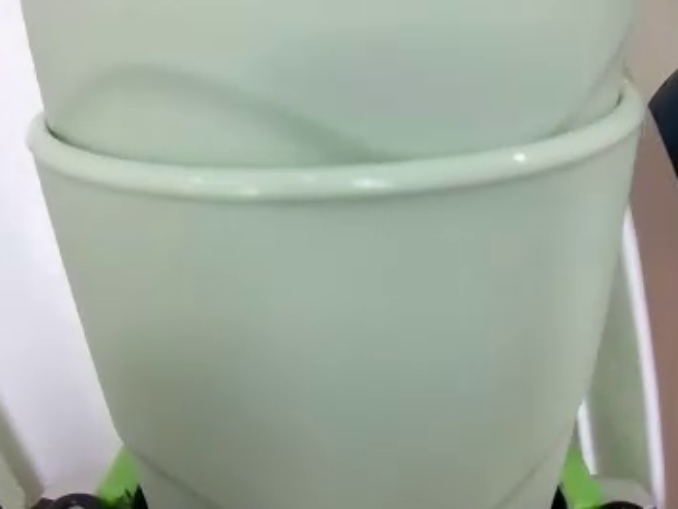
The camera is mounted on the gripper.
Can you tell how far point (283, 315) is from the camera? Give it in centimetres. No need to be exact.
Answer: About 7 cm
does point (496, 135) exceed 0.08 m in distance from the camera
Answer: No
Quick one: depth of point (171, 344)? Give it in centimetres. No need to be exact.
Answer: About 7 cm
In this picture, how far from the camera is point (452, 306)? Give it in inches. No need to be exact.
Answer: About 3 in
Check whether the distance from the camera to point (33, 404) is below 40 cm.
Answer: Yes
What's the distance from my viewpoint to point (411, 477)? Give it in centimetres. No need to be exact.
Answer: About 8 cm
